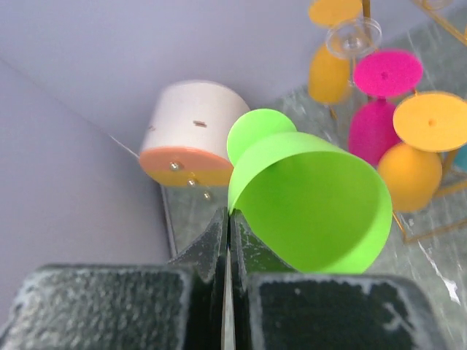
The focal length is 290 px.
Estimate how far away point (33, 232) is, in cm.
42.8
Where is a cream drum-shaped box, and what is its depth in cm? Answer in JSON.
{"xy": [184, 149], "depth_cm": 53.0}
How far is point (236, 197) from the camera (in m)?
0.14
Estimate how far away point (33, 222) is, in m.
0.43
